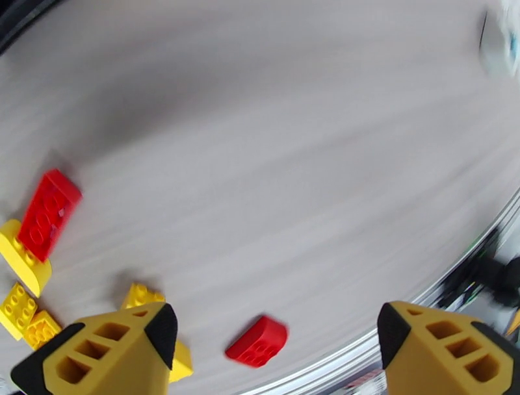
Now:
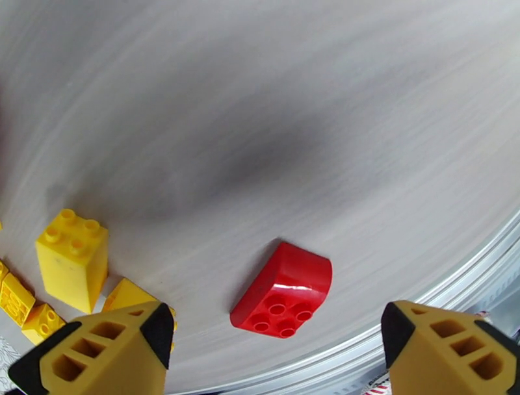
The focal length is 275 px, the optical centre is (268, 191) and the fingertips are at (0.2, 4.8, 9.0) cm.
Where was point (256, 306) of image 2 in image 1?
[248, 347]
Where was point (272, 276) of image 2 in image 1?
[260, 331]
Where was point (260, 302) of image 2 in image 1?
[252, 345]
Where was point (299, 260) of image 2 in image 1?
[274, 324]
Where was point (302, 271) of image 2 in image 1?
[275, 330]
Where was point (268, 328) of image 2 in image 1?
[252, 360]
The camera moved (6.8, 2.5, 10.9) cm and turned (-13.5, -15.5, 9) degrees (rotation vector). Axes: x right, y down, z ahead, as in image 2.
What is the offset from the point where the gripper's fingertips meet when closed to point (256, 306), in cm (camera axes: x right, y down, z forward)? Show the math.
In image 1: (248, 347)
Lens distortion: small
Corrected for the turn = (248, 347) rotated by (13.5, 15.5, -9) degrees = (340, 268)
Disparity in x = 340 - 256 = 84 px
Pixels from centre = 340 - 268 = 72 px
Depth = (focal length × move right - pixels from centre × move ahead) / disparity = (275 × 6.8 - 72 × 10.9) / 84 = (1870 - 784.8) / 84 = 1085.2 / 84 = 12.9 cm
Right of the camera ≈ -0.6 cm
Down from the camera ≈ 5.8 cm
From the fingertips = (right, down, depth) - fingertips = (-0.6, 5.8, 12.9) - (0.2, 4.8, 9.0) = (-0.8, 1.0, 3.9) cm
Would closing now pinch that exact spot? no
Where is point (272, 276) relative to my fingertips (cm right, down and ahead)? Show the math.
In image 1: (260, 331)
Lens distortion: small
Corrected for the turn = (260, 331) rotated by (13.5, 15.5, -9) degrees = (350, 254)
Disparity in x = 350 - 272 = 78 px
Pixels from centre = 350 - 268 = 82 px
Depth = (focal length × move right - pixels from centre × move ahead) / disparity = (275 × 6.8 - 82 × 10.9) / 78 = (1870 - 893.8) / 78 = 976.2 / 78 = 12.5 cm
Right of the camera = (x - centre x) × depth / focal length = (272 - 268) × 12.5 / 275 = 0.2 cm
Down from the camera = (y - centre y) × depth / focal length = (276 - 191) × 12.5 / 275 = 3.9 cm
From the fingertips = (right, down, depth) - fingertips = (0.2, 3.9, 12.5) - (0.2, 4.8, 9.0) = (0.0, -0.9, 3.5) cm
Would closing now pinch that exact spot? no
